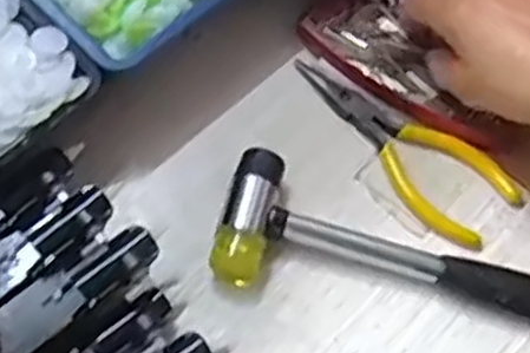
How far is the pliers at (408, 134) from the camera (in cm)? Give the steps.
Edge pixels: (296, 60), (522, 204)
Actual size across the line of sight ≈ 13.6 cm
Apparent size = √((522 - 296)² + (204 - 60)²) = 268 px
Focal length ≈ 850 px
Distance = focal length × actual size / apparent size = 850 × 13.6 / 268 = 43.1 cm
